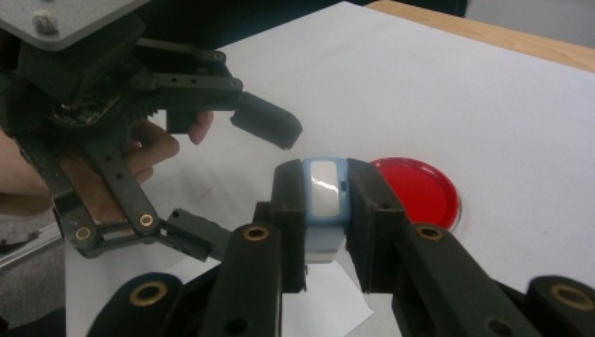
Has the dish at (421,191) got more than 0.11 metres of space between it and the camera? Yes
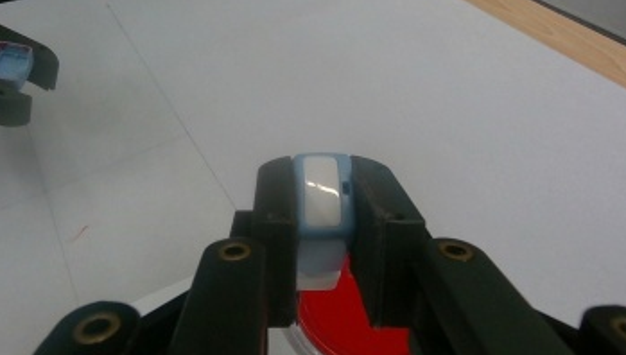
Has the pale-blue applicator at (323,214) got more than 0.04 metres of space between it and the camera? Yes
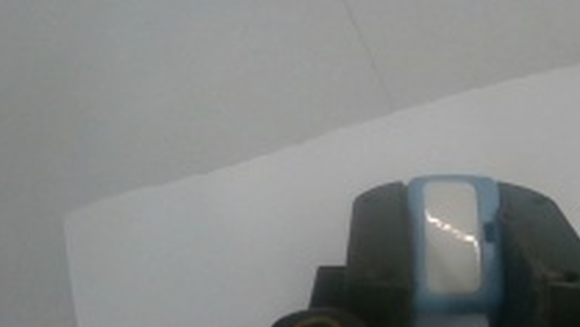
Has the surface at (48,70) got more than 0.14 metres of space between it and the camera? Yes
